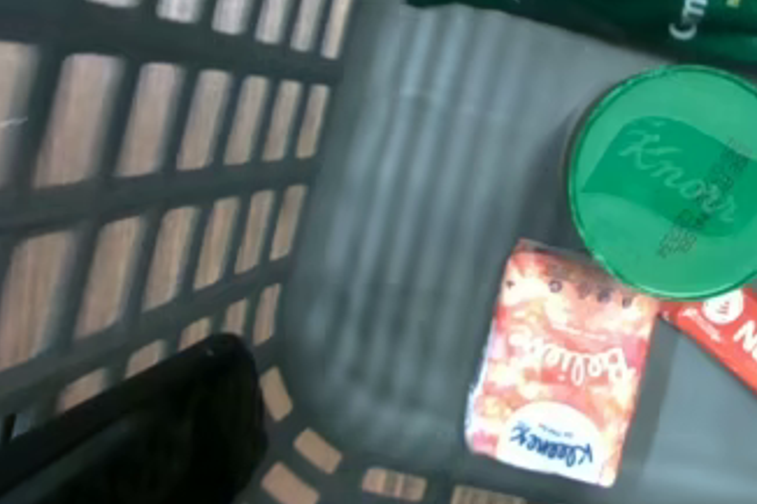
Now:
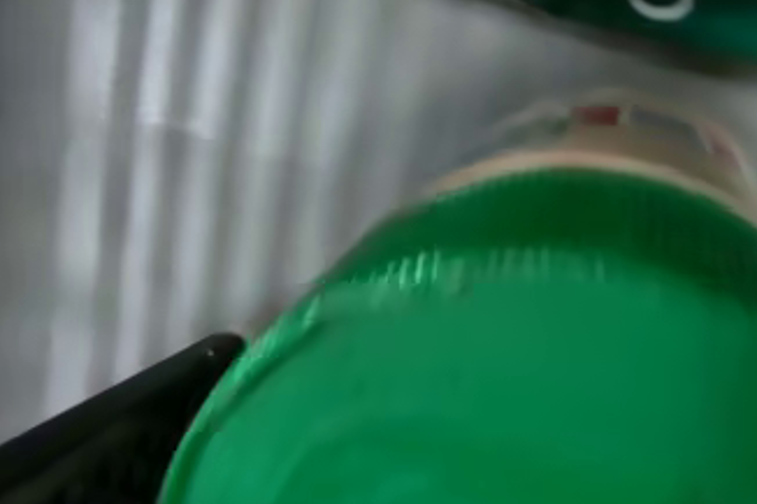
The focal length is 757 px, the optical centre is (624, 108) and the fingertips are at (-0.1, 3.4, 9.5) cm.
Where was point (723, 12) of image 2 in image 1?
[708, 35]
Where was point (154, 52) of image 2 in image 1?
[415, 57]
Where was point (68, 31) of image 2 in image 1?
[374, 44]
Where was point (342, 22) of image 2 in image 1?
[517, 45]
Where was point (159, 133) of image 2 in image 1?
[412, 99]
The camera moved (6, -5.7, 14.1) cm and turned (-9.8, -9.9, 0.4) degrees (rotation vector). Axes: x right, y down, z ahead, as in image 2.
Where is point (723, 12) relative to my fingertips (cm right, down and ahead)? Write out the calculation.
Same point in image 1: (708, 35)
Lens distortion: small
Corrected for the turn = (708, 35) rotated by (9.8, 9.9, -0.4) degrees = (849, -106)
Parallax in x = 849 - 723 = 126 px
Pixels from centre = 849 - 624 = 225 px
Depth = (focal length * move right - pixels from centre * move ahead) / parallax = (757 * 6 - 225 * 14.1) / 126 = (4542 - 3172.5) / 126 = 1369.5 / 126 = 10.9 cm
Right of the camera = (x - centre x) * depth / focal length = (723 - 624) * 10.9 / 757 = 1.4 cm
Down from the camera = (y - centre y) * depth / focal length = (12 - 108) * 10.9 / 757 = -1.4 cm
Offset = (right, down, depth) - fingertips = (1.4, -1.4, 10.9) - (-0.1, 3.4, 9.5) = (1.5, -4.8, 1.4) cm
Between the fingers? no
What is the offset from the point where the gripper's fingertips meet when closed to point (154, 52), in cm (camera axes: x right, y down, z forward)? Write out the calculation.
Same point in image 1: (415, 57)
Lens distortion: small
Corrected for the turn = (415, 57) rotated by (9.8, 9.9, -0.4) degrees = (547, -71)
Parallax in x = 547 - 154 = 393 px
Pixels from centre = 547 - 624 = -77 px
Depth = (focal length * move right - pixels from centre * move ahead) / parallax = (757 * 6 - (-77) * 14.1) / 393 = (4542 - (-1085.7)) / 393 = 5627.7 / 393 = 14.3 cm
Right of the camera = (x - centre x) * depth / focal length = (154 - 624) * 14.3 / 757 = -8.9 cm
Down from the camera = (y - centre y) * depth / focal length = (52 - 108) * 14.3 / 757 = -1.1 cm
Offset = (right, down, depth) - fingertips = (-8.9, -1.1, 14.3) - (-0.1, 3.4, 9.5) = (-8.8, -4.5, 4.8) cm
Between the fingers? no
